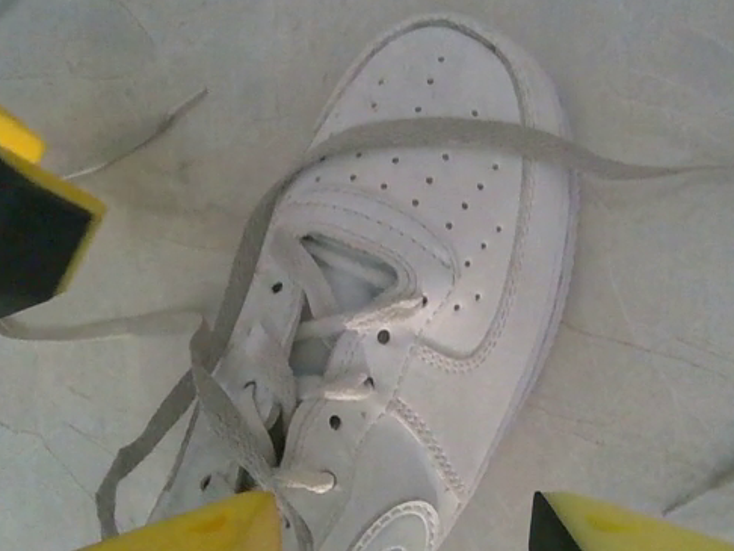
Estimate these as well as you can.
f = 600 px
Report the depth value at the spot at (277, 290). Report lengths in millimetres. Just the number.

163

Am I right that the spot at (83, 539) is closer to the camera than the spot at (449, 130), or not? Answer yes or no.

No.

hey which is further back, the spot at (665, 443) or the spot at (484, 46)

spot at (665, 443)

